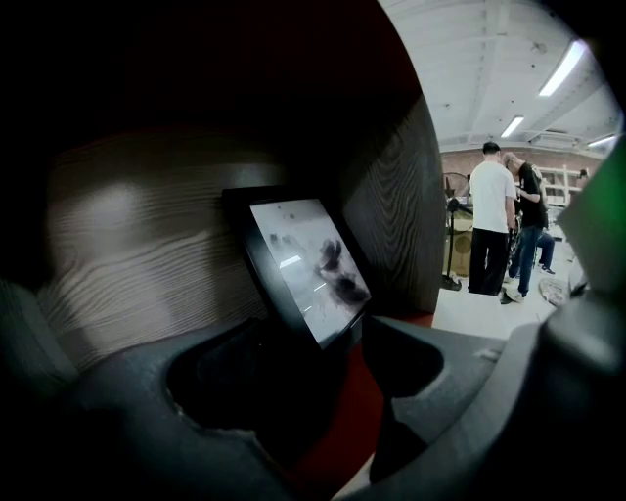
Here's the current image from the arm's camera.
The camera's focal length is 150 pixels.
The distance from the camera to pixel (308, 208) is 13 centimetres.
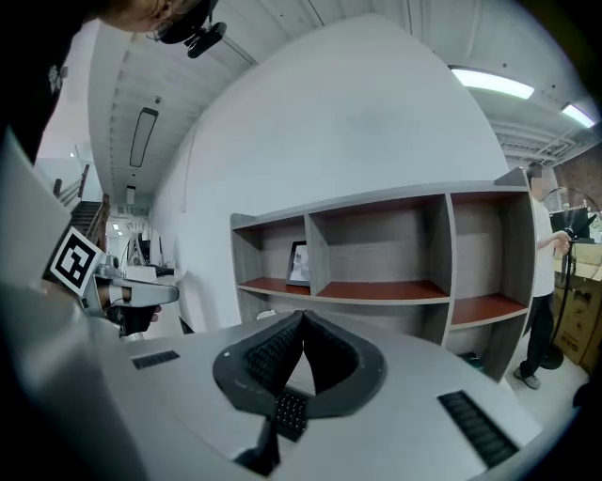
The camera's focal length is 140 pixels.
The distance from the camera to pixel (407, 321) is 33 centimetres.
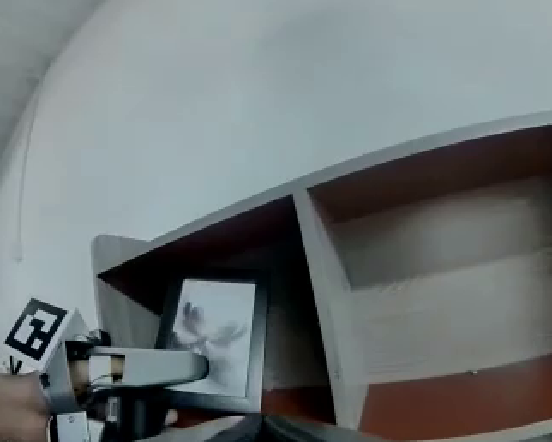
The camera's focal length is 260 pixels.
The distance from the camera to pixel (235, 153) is 41 centimetres.
